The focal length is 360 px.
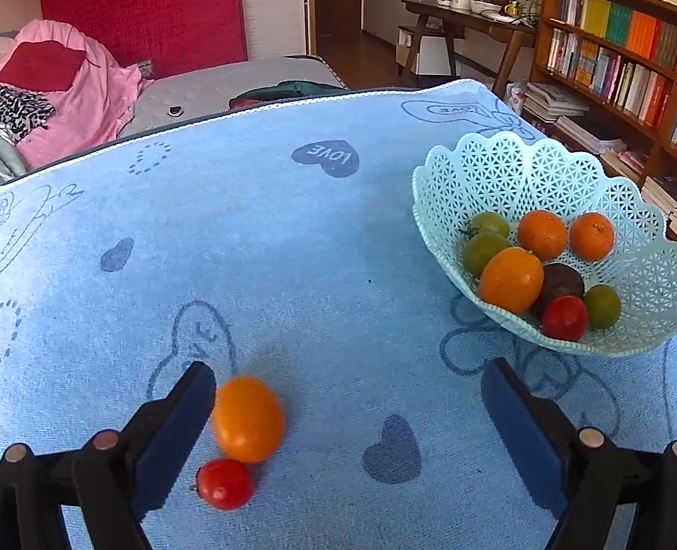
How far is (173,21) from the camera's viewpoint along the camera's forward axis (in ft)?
6.856

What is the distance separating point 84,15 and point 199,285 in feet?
10.478

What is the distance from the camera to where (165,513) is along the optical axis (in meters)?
0.143

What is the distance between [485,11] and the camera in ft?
4.550

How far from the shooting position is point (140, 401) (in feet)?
0.604

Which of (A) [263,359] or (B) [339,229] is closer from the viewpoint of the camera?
(A) [263,359]

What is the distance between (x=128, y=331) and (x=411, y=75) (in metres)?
2.932

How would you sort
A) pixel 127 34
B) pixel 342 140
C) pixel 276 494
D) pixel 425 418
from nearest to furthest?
pixel 276 494, pixel 425 418, pixel 342 140, pixel 127 34

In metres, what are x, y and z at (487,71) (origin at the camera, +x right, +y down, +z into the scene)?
(1.010, -1.387, 2.041)

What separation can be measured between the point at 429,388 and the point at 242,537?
0.426 ft

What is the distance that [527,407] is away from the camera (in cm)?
8.1

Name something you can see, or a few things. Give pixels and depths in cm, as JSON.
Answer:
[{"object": "orange fruit", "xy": [247, 420], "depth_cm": 15.6}]

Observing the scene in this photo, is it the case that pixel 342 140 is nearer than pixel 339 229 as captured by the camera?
No

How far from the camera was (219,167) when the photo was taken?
34.3 cm

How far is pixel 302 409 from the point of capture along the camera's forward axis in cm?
18.7

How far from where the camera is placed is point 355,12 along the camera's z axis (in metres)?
4.208

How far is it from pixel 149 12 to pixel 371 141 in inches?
113.69

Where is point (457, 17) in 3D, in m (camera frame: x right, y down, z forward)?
(0.652, -1.420, 1.554)
